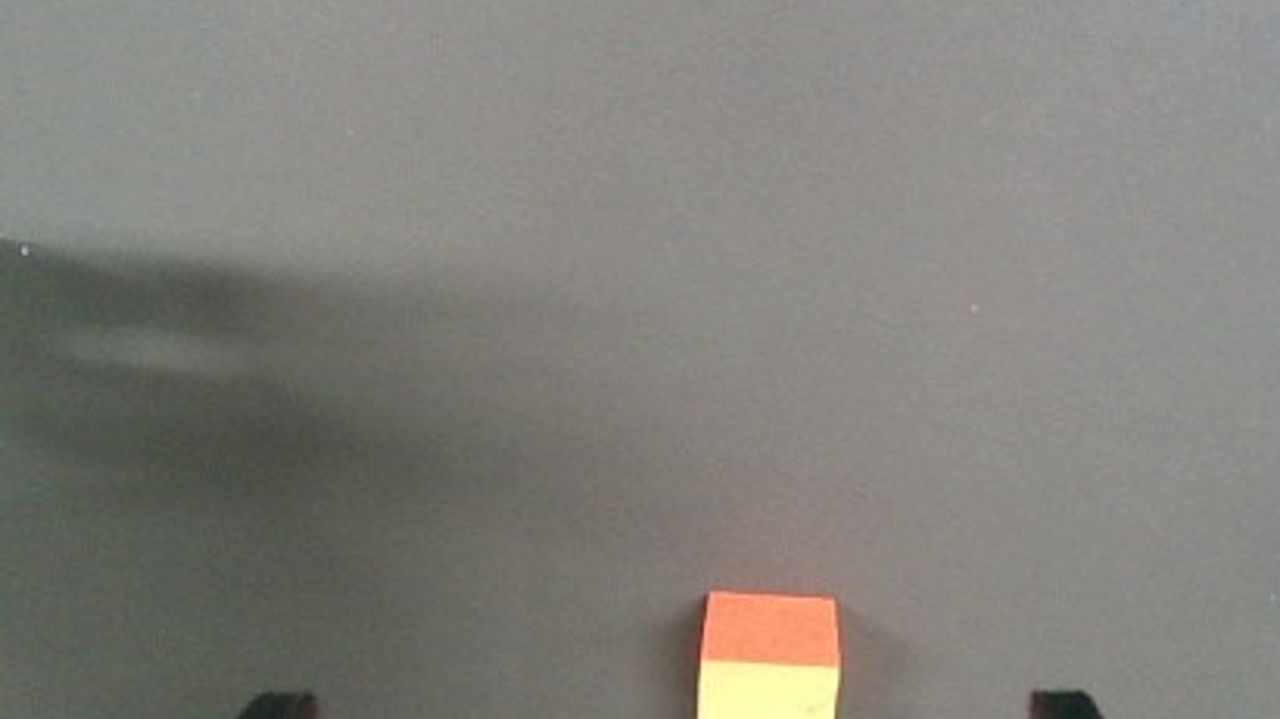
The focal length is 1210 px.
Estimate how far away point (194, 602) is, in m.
0.58
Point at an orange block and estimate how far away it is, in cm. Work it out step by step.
Pixel: (767, 695)
Opposite edges: (702, 687), (836, 694)
Apparent size = √((836 - 702)² + (694 - 687)²) = 134 px
Real size ≈ 5.7 cm
Depth = focal length · real size / apparent size = 1210 · 5.7 / 134 = 51.5 cm
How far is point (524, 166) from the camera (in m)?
0.52
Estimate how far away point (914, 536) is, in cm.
55.4
